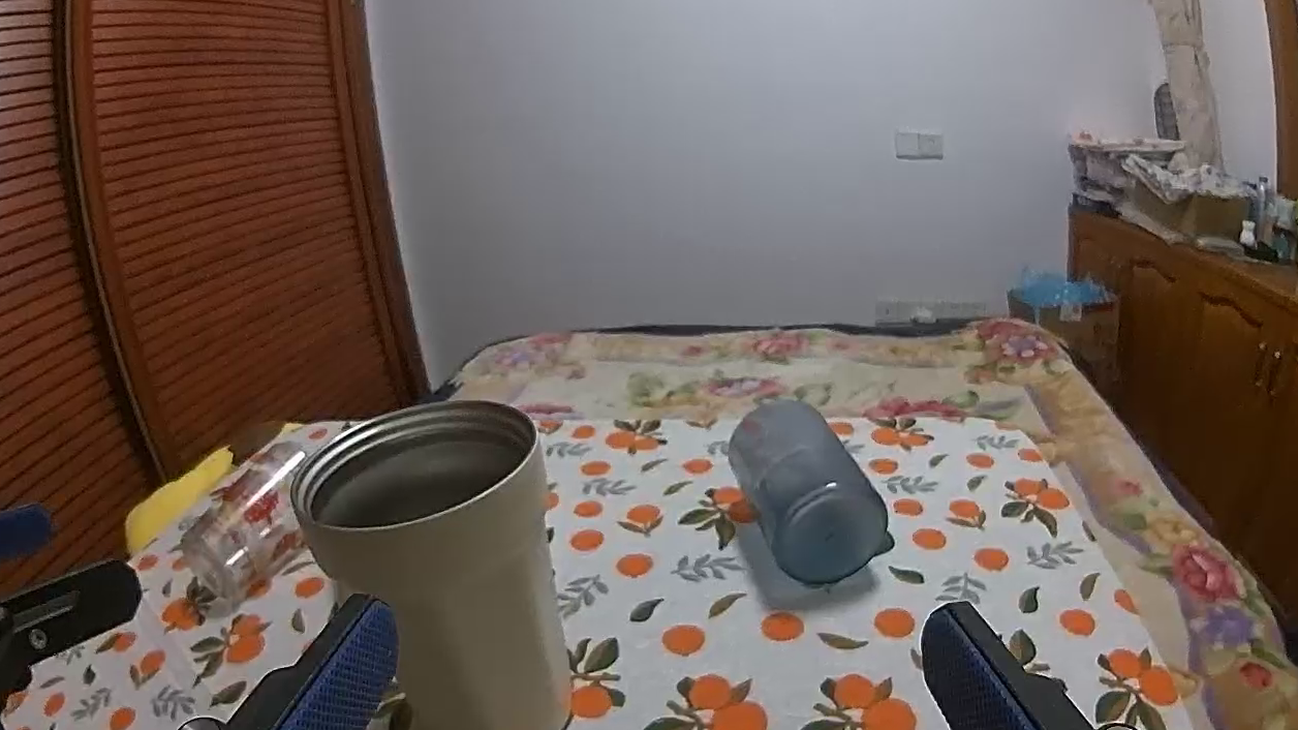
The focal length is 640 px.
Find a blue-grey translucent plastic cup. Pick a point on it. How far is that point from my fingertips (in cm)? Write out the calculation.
Where the fingertips would meet: at (666, 593), depth ≈ 12.9 cm
Blue-grey translucent plastic cup: at (812, 494), depth ≈ 30.4 cm
Forward = object depth − fingertip depth = 30.4 − 12.9 = 17.5 cm
Right of the fingertips ≈ 7.3 cm
Down from the fingertips ≈ 0.1 cm
Total distance = √(forward² + right² + down²) = √(17.5² + 7.3² + 0.1²) = 19.0 cm
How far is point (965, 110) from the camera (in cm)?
183.9
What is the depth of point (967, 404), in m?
1.085
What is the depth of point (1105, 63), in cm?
163.0
